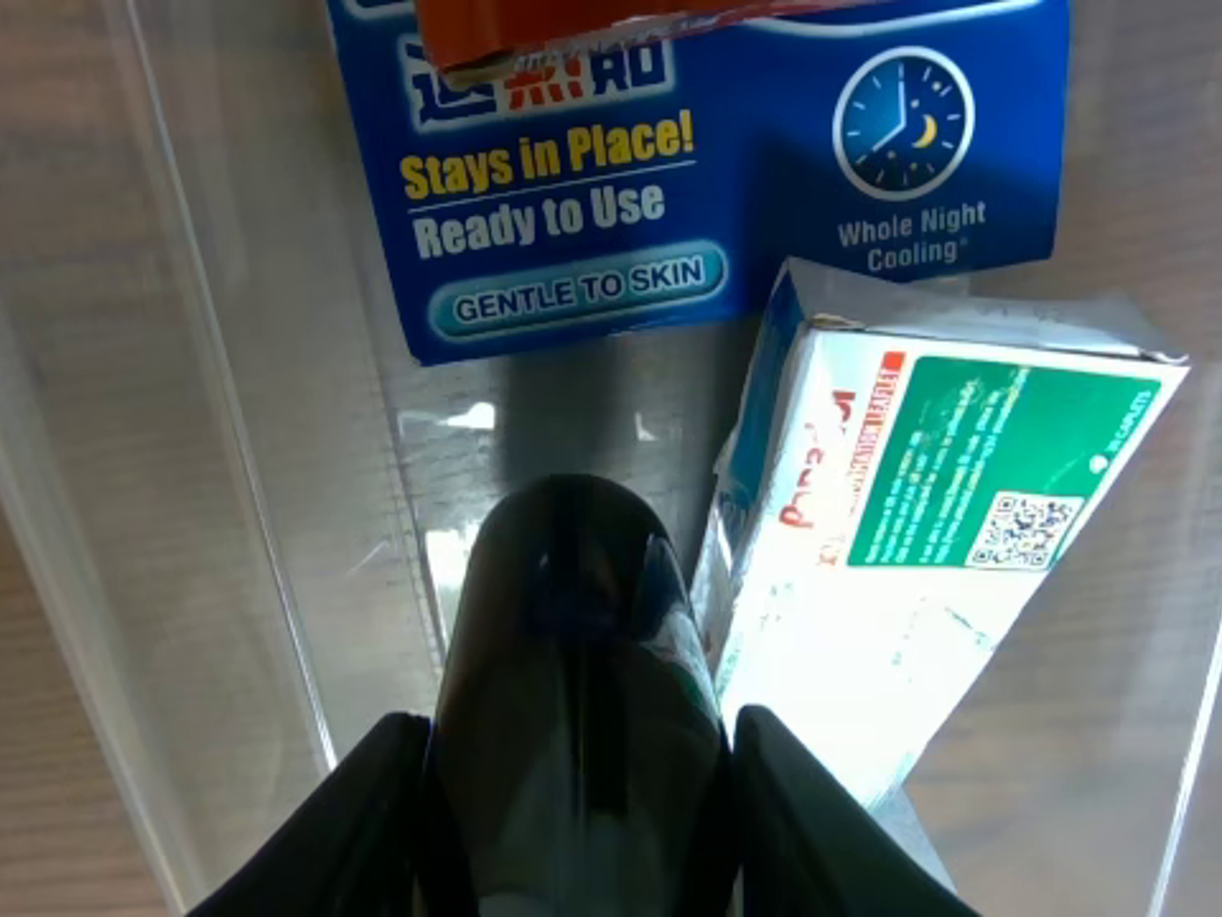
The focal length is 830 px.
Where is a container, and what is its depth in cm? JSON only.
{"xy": [253, 475], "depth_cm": 16.7}
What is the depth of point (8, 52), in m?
0.137
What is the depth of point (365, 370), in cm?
16.0
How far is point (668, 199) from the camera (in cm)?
11.6
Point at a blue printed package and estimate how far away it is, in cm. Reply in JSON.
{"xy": [604, 189], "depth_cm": 11.5}
